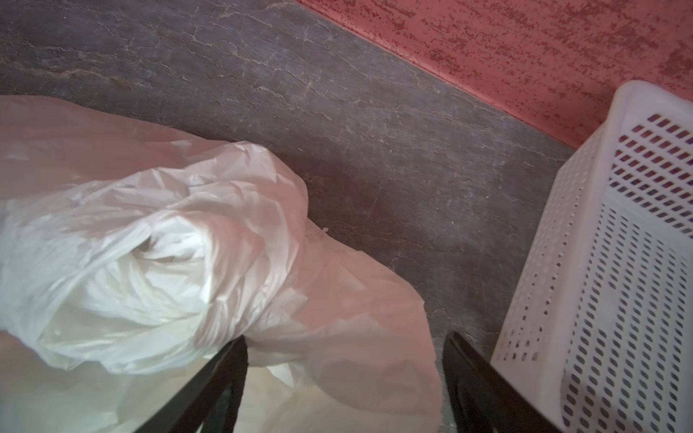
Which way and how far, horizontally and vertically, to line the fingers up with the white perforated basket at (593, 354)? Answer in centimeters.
Right 25.5 cm, down 14.4 cm.
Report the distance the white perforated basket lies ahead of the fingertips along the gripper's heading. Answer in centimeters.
Around 10.1 cm.
